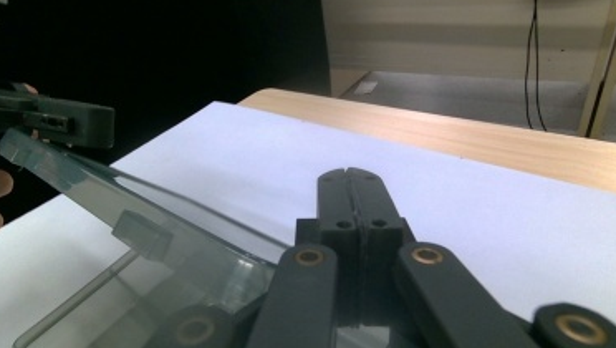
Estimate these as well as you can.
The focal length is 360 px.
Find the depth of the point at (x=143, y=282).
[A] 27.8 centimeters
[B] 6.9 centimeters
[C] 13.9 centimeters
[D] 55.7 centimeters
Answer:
A
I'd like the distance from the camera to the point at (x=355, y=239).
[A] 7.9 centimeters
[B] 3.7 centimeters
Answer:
A
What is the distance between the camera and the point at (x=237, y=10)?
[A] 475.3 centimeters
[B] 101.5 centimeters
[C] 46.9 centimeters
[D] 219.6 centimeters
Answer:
B
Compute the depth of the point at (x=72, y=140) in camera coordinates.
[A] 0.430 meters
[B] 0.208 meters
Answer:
B
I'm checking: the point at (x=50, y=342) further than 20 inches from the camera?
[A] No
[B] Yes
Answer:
A
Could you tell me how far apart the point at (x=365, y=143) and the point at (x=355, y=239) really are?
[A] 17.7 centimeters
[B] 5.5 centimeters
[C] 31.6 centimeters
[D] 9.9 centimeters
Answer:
C
